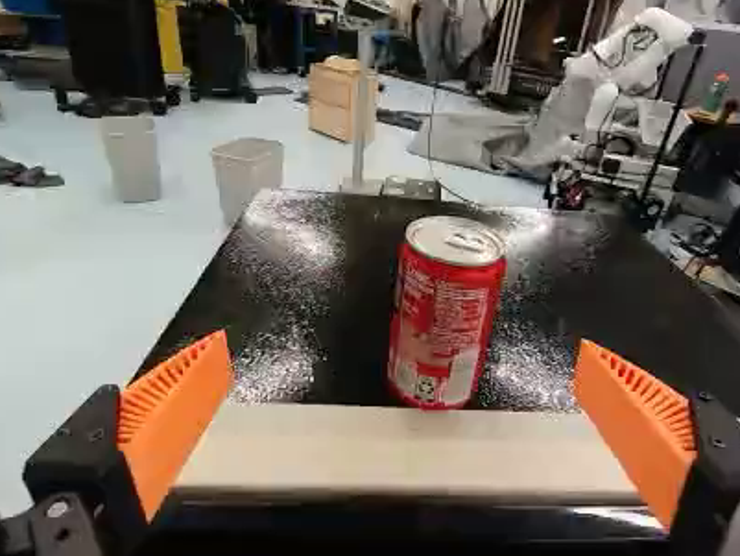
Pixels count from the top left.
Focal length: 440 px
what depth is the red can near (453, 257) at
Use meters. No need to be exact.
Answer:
0.22 m
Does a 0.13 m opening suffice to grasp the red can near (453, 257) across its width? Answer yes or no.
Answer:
Yes
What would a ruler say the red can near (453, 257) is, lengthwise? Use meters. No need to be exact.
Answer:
0.11 m
